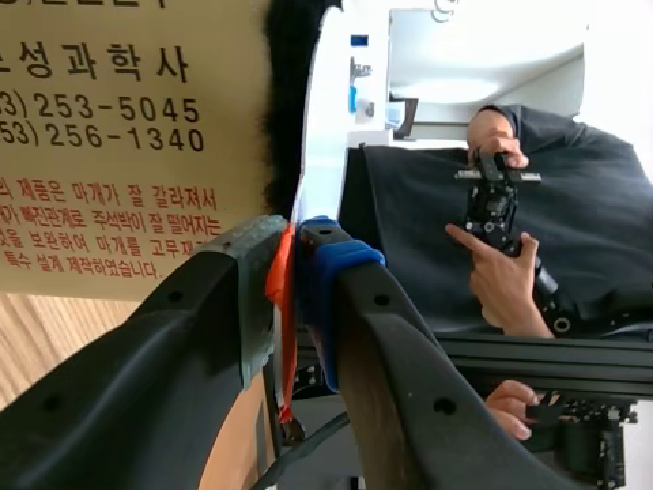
Measure how far the spot at (89, 149) and the spot at (193, 218) are from each other.
A) 30 mm
B) 257 mm
C) 126 mm
D) 62 mm
A
Measure how far the spot at (241, 335) and the spot at (449, 46) are from each other.
A) 4606 mm
B) 7513 mm
C) 12254 mm
D) 2824 mm
D
Measure how far the spot at (376, 339) and the spot at (170, 311) are from each other.
A) 20 mm
B) 31 mm
C) 47 mm
D) 13 mm
B
Need to know the nearer one: the spot at (241, 335) or the spot at (376, 339).
A) the spot at (241, 335)
B) the spot at (376, 339)
B
